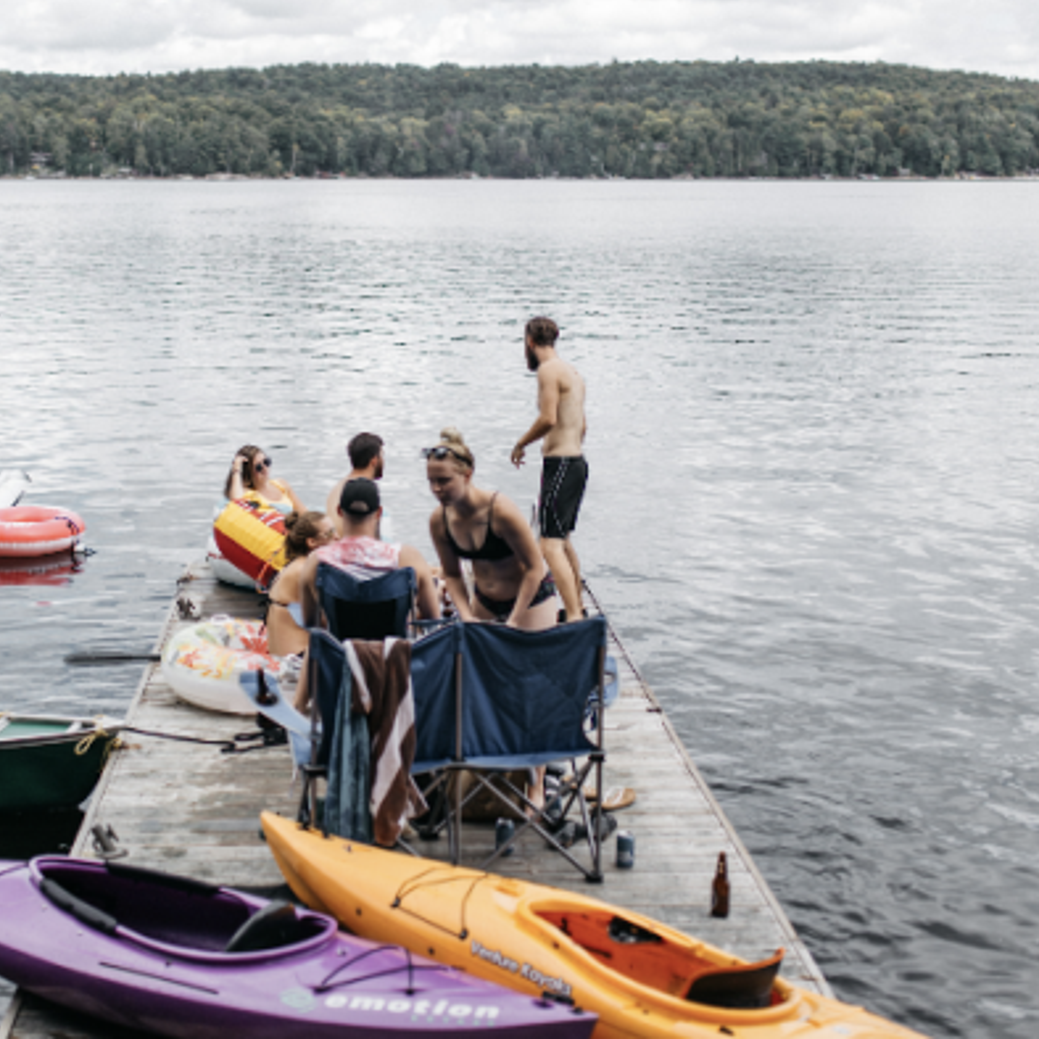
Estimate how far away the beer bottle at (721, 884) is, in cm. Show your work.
Endpoints: (723, 851), (719, 917)
Real size ≈ 39.8 cm
Size in pixels = sqrt((723 - 719)^2 + (917 - 851)^2) = 66 px
Focal length ≈ 1380 px
Distance from the camera = focal length * real size / size in pixels = 1380 * 39.8 / 66 = 832.2 cm
